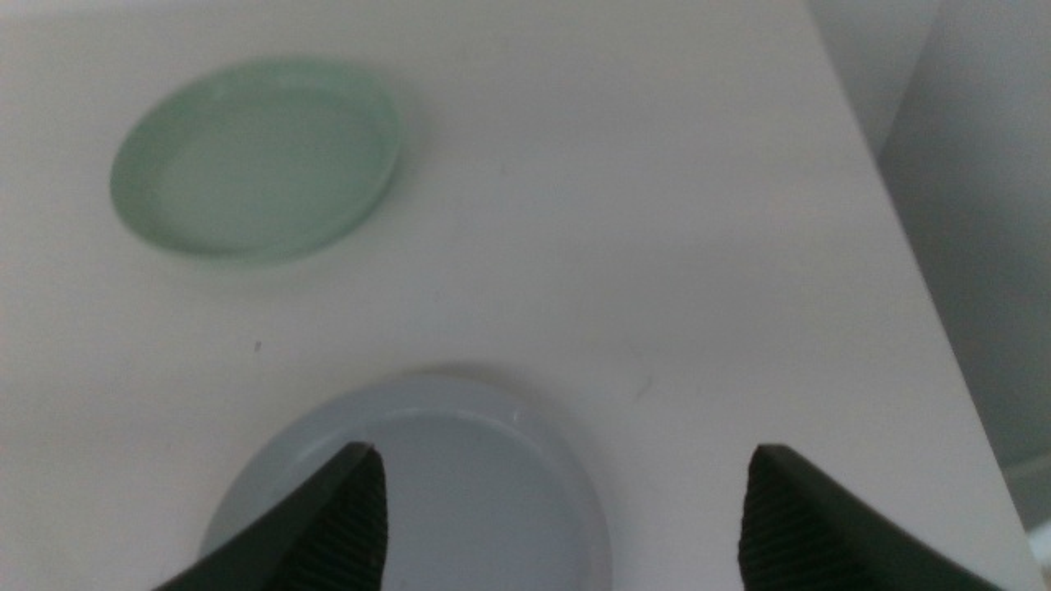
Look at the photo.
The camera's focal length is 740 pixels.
Where in the image do you see a grey bowl, and how far from the camera (in cm)? -> (x=419, y=483), 36.9 cm
Where in the image do you see the white bench, and how far from the camera (in cm)? -> (x=657, y=215), 45.8 cm
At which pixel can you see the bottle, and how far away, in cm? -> No bottle visible.
Width of the mint green bowl near (x=257, y=158) please. (in cm) Leave out the unit. -> 19.4
